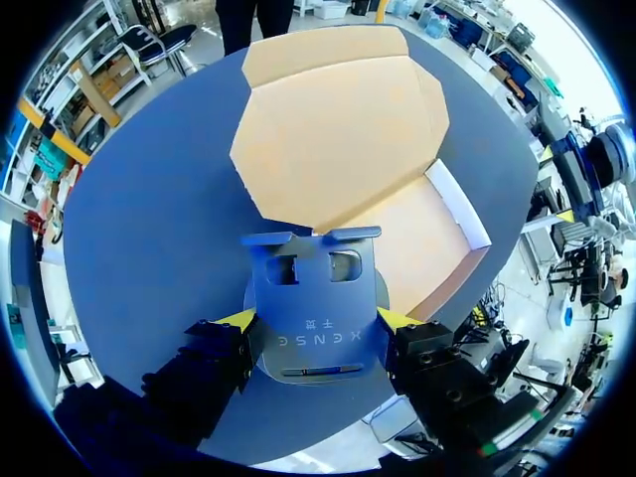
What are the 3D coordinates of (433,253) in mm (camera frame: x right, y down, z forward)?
(147, 27, 242)

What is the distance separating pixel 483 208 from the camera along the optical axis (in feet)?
0.879

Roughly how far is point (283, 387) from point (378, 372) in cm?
11.6

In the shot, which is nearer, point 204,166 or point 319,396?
point 319,396

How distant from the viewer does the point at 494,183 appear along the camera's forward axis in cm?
28.3

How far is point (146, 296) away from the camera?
0.675 feet

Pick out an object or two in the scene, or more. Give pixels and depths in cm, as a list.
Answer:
- stand [313,308]: 9.5 cm
- box [417,229]: 24.8 cm

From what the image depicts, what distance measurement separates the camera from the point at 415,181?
262 mm

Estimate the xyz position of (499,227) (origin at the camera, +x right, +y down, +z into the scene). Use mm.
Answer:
(310, -10, 265)

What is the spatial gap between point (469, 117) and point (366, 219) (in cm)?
36.3

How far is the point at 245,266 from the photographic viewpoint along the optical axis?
227 mm

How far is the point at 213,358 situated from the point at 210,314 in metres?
0.183

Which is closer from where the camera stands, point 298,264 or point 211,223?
point 298,264

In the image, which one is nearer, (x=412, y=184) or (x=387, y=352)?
(x=387, y=352)

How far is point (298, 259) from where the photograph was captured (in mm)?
93

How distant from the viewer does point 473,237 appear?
0.233 m

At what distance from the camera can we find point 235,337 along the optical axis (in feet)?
0.238

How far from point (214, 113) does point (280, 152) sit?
0.230m
